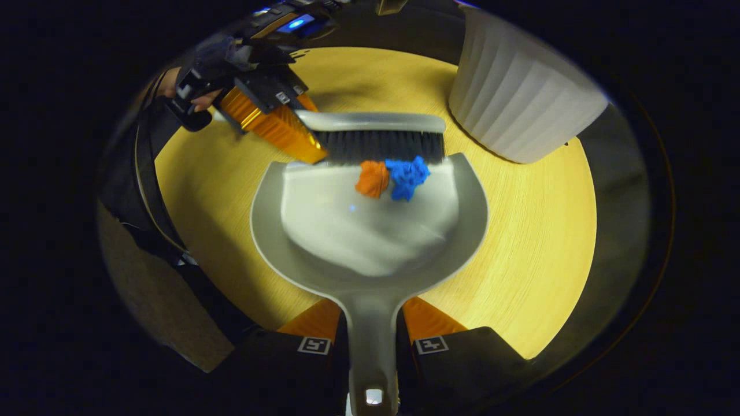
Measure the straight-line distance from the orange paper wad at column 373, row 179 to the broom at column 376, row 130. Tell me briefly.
Somewhere around 5.7 cm.
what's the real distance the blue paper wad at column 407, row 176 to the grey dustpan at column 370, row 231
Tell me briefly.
Straight line: 7.2 cm.
